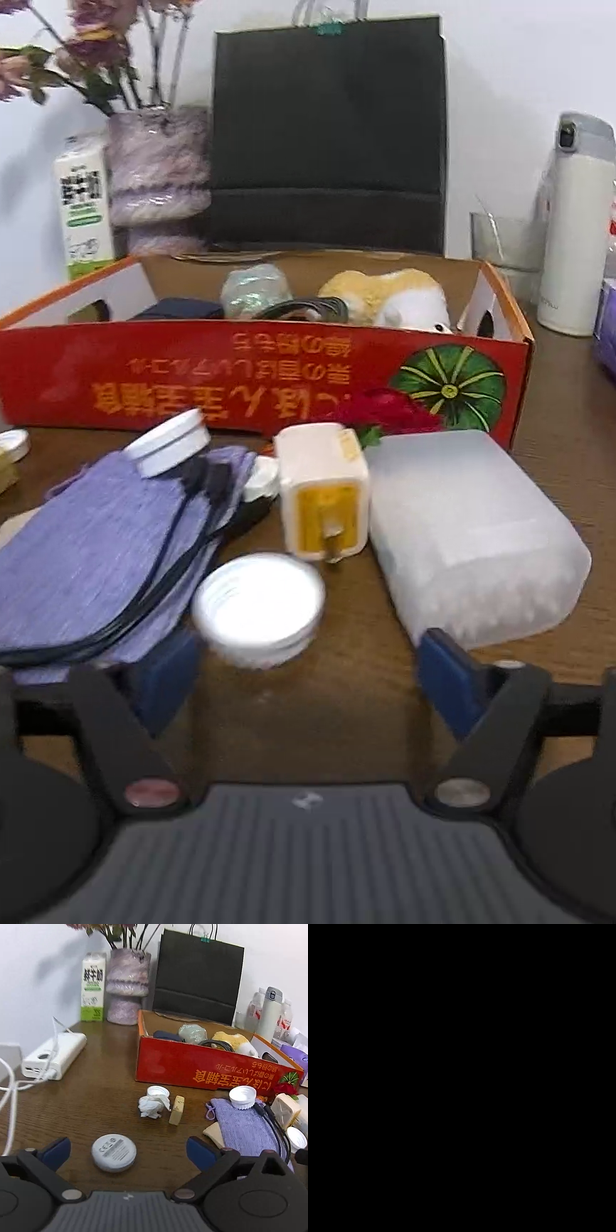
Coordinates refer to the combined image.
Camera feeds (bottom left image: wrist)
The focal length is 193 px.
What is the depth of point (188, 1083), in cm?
27.7
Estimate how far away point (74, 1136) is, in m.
0.19
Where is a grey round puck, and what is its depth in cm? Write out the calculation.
Location: (113, 1152)
Opposite edges: (91, 1153), (136, 1153)
Apparent span = 136 − 91 = 45 px
Real span ≈ 4.0 cm
Distance = focal length × real span / apparent span = 193 × 4.0 / 45 = 17.2 cm
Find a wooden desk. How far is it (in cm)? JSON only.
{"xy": [92, 1086], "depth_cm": 26.9}
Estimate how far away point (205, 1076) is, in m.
0.27
